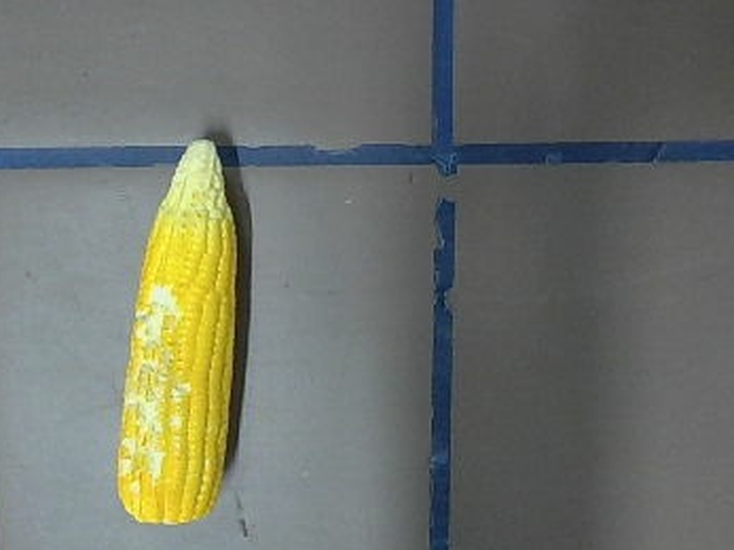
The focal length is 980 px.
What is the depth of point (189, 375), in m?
0.463
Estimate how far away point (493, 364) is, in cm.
49.2
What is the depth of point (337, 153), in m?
0.475
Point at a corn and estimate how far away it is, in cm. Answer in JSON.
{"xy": [178, 381], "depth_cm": 46.3}
